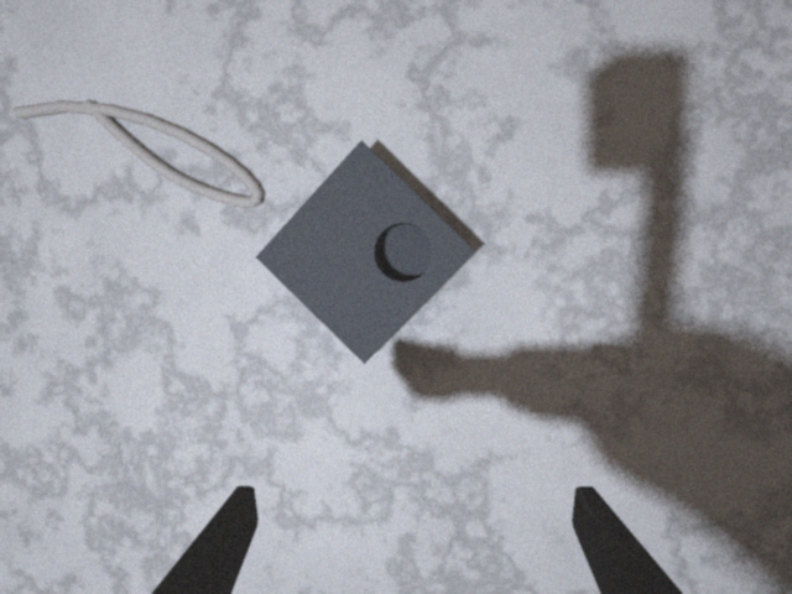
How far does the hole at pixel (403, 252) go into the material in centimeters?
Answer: 1.7
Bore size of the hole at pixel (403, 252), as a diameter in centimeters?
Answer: 3.0
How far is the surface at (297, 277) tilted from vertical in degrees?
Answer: 90
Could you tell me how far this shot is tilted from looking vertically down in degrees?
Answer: 8
